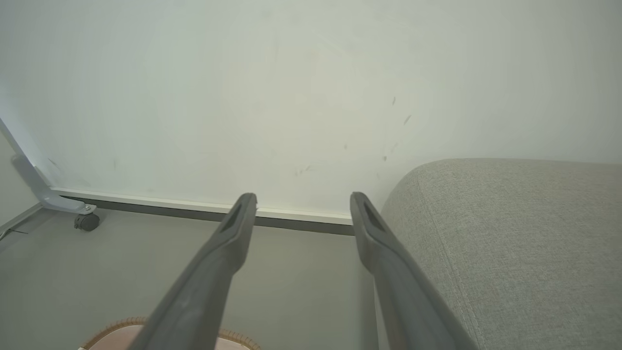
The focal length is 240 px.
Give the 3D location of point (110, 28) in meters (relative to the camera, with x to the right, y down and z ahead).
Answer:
(-0.428, -0.353, 0.471)

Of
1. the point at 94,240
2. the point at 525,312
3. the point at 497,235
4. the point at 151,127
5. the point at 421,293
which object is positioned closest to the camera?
the point at 421,293

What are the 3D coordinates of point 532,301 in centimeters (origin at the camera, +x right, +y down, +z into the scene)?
(17.2, 8.4, 17.0)

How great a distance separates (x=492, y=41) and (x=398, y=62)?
0.508 feet

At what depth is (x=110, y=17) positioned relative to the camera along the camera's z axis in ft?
1.503

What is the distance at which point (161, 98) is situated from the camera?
543 mm

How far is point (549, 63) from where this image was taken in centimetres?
37.5

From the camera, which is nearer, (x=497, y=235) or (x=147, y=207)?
(x=497, y=235)

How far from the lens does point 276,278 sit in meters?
0.583

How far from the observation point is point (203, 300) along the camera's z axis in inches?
2.56

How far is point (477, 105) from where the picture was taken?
434mm

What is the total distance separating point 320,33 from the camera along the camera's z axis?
0.417m

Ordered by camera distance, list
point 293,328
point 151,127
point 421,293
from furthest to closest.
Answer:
point 151,127, point 293,328, point 421,293

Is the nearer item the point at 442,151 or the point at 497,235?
the point at 497,235

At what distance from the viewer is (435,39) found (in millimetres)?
390

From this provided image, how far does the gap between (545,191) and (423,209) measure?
0.137m

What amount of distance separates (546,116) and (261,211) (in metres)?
0.675

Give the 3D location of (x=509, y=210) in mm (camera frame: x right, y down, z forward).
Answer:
(216, 18, 245)

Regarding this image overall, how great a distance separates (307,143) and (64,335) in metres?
0.688

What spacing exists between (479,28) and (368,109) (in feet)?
0.727

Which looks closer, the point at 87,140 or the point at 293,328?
the point at 293,328

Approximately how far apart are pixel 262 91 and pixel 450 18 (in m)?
0.363

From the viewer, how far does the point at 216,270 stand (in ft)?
0.245
